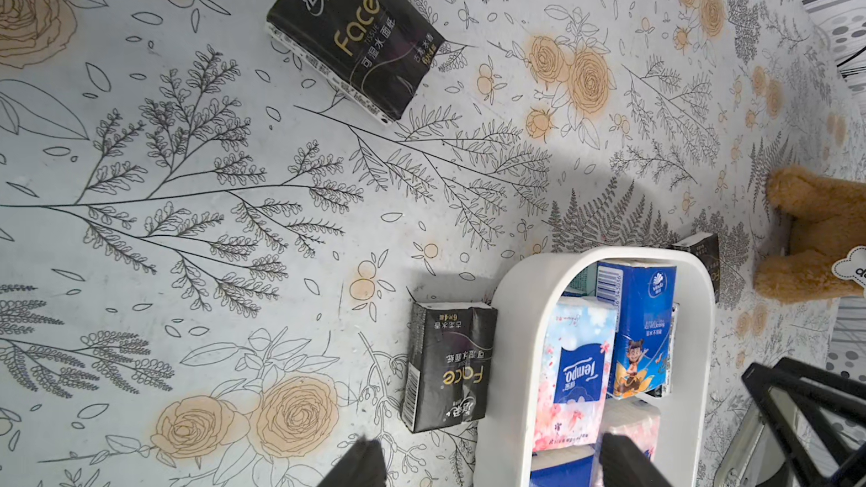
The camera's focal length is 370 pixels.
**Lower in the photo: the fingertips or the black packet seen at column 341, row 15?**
the fingertips

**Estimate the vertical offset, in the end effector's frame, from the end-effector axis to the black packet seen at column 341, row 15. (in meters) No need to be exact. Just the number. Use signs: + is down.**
-0.10

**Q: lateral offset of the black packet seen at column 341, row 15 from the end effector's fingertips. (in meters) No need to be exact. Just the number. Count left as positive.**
0.06

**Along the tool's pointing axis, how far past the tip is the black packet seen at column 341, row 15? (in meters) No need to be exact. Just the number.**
0.12

